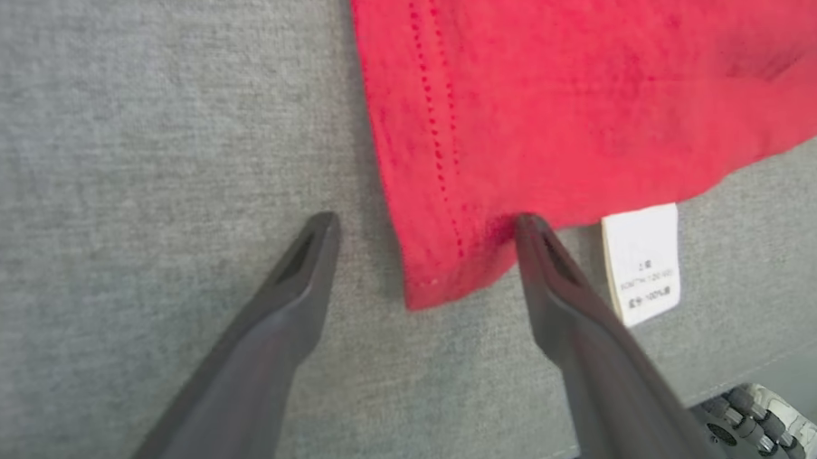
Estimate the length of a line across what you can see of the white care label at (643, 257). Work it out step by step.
Physical span: about 3.3 cm
Endpoints: (638, 211), (650, 318)
Span in the image = sqrt((650 - 638)^2 + (318 - 211)^2) = 108 px
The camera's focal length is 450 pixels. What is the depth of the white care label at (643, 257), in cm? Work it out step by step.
Depth = focal length * physical span / span in the image = 450 * 3.3 / 108 = 13.8 cm
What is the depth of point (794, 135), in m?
0.153
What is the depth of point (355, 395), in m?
0.101
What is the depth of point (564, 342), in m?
0.079
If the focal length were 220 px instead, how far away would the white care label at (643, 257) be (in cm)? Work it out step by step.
Depth = focal length * physical span / span in the image = 220 * 3.3 / 108 = 6.7 cm
